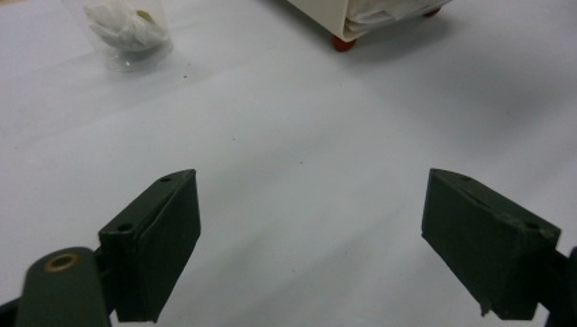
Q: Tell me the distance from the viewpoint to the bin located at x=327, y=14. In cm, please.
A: Approx. 19.4 cm
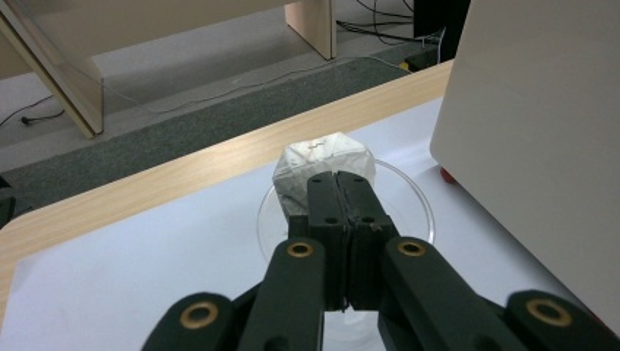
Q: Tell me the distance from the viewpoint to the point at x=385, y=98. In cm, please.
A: Approx. 36.4 cm
